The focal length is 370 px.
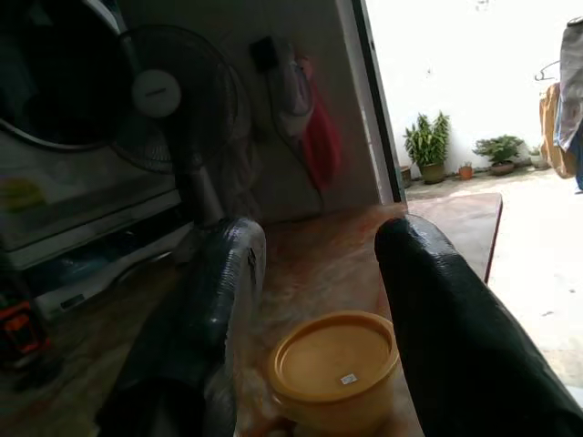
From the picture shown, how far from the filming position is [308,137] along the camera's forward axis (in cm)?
105.8

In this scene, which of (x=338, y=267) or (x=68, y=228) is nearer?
(x=338, y=267)

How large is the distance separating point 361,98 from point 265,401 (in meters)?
0.83

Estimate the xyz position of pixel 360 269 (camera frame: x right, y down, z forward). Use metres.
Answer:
(0.109, 0.089, 0.627)

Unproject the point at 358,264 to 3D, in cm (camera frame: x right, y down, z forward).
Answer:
(10.9, 8.3, 64.4)

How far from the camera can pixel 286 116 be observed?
40.56 inches

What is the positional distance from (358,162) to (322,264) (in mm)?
456

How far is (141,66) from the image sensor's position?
0.84m

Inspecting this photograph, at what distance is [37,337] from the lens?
66.2cm

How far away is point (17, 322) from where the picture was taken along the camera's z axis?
636 millimetres

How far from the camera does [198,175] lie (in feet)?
3.29

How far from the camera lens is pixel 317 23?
0.99 m

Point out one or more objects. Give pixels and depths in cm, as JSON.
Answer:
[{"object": "orange container", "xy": [335, 365], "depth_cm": 34.3}, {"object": "standing fan", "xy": [172, 99], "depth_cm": 81.1}]

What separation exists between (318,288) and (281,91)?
653 millimetres

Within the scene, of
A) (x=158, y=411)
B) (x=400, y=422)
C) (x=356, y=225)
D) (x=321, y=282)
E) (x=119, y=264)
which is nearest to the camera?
(x=158, y=411)

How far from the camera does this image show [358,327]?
384 millimetres

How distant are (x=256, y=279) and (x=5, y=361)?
758 millimetres

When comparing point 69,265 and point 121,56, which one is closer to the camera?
point 121,56
